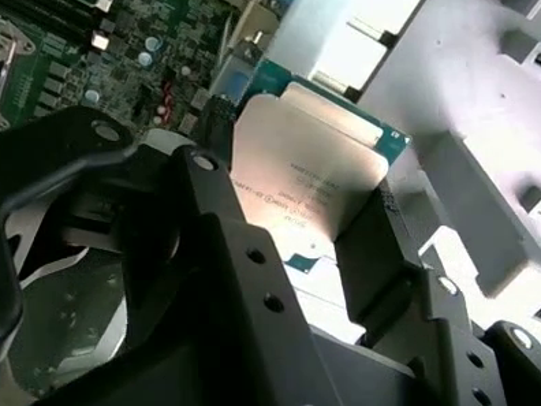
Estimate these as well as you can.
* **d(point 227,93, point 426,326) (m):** 0.134
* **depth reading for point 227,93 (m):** 0.211
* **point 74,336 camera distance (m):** 0.280
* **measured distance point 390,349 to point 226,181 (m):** 0.049
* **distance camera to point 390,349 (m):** 0.114
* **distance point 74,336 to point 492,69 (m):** 0.291
